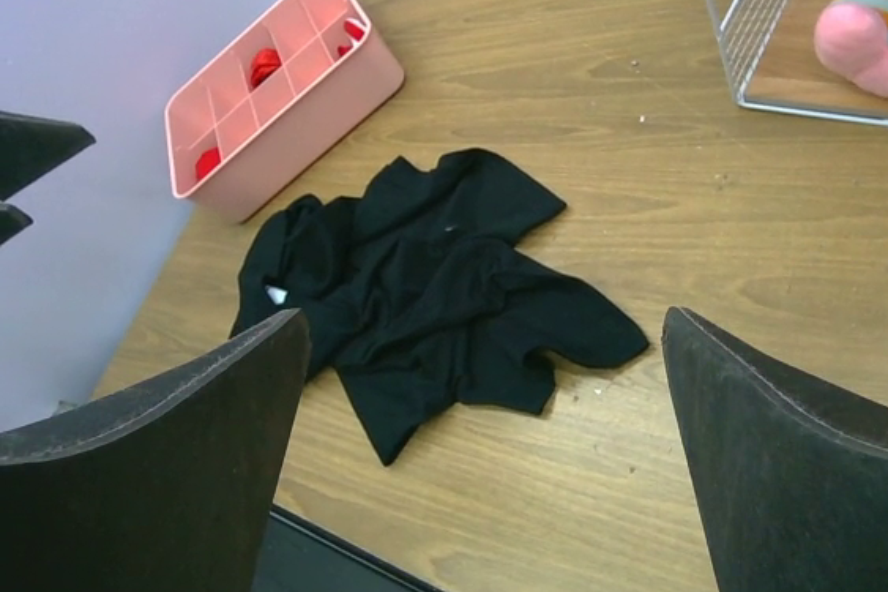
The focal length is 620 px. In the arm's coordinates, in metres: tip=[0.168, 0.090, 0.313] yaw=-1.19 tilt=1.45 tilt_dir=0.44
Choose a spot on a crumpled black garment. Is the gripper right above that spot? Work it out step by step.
Crumpled black garment: pixel (425, 281)
Spot straight below the gripper: (735, 505)
Error right in the image ≈ -0.220 m
Error up in the image ≈ 0.198 m
Image right, in the arm's axes = (cos(yaw), sin(yaw)) = (cos(-1.19), sin(-1.19)) = (0.372, -0.928)
Image up, in the arm's axes = (-sin(yaw), cos(yaw)) = (0.928, 0.372)
Move = error right × image right + error up × image up = -0.220 × (0.372, -0.928) + 0.198 × (0.928, 0.372) = (0.102, 0.278) m
Target = tip + move = (0.168, 0.090) + (0.102, 0.278) = (0.270, 0.368) m
Length of the move = √(0.102² + 0.278²) = 0.296 m
Lined up (within 0.02 m)? 0.296 ≥ 0.02, so no
